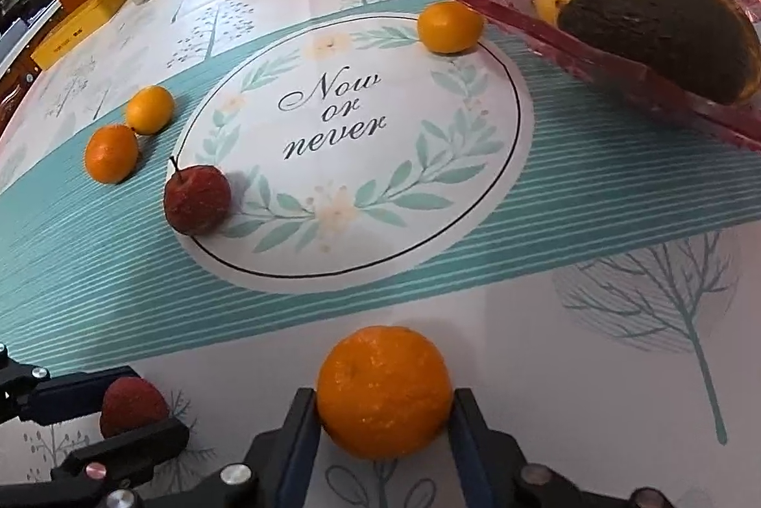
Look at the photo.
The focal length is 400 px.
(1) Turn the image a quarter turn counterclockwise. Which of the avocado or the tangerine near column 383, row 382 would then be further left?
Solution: the avocado
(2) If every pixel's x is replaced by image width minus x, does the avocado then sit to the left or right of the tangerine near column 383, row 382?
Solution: left
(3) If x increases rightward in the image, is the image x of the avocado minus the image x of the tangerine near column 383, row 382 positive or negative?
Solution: positive
